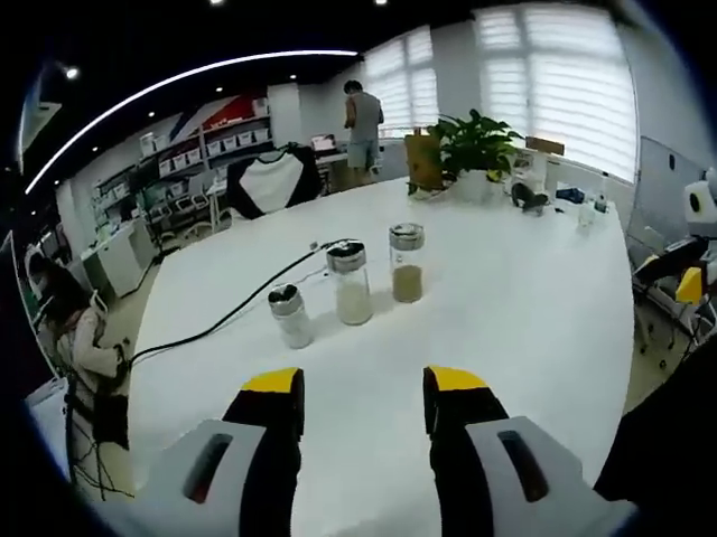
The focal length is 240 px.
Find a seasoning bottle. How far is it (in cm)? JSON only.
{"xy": [347, 254], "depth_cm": 30.0}
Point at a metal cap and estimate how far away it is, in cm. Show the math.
Pixel: (407, 237)
Endpoints: (390, 236), (424, 236)
Size in pixels = 424 - 390 = 34 px
Real size ≈ 5.0 cm
Distance = focal length · real size / size in pixels = 240 · 5.0 / 34 = 35.3 cm
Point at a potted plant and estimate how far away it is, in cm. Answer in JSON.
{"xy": [476, 148], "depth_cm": 70.5}
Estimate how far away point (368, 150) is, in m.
2.598
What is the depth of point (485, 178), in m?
0.760
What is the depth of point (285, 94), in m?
3.743
